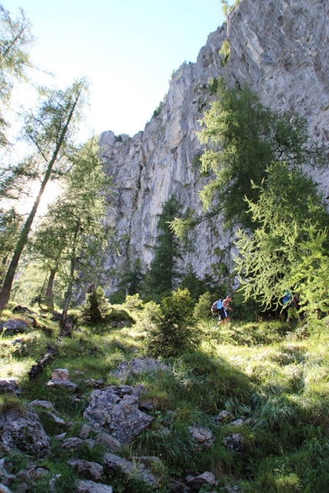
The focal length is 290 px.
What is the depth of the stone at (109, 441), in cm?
431.2
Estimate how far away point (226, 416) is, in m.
5.316
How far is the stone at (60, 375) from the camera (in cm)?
618.4
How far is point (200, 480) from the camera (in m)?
3.965
